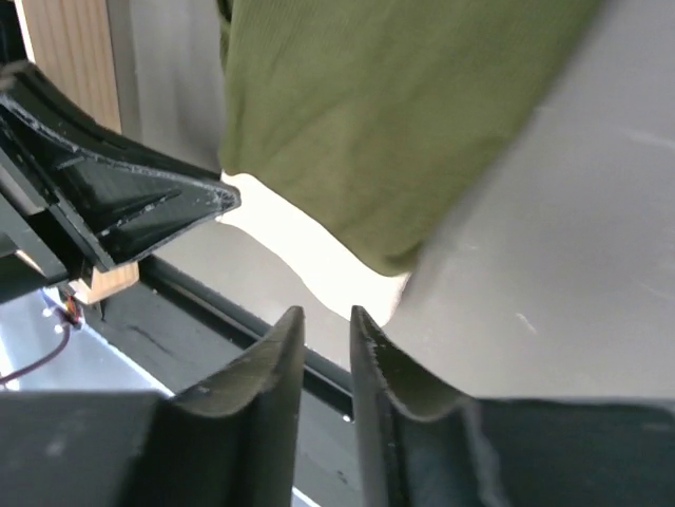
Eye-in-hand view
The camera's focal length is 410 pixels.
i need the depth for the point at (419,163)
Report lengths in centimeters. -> 18.3
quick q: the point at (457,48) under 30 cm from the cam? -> Yep.
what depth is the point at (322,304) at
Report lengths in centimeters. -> 26.1
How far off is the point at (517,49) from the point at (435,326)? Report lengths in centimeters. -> 13.4
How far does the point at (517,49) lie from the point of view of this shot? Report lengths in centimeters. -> 15.0
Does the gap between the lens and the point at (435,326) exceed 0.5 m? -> Nope.
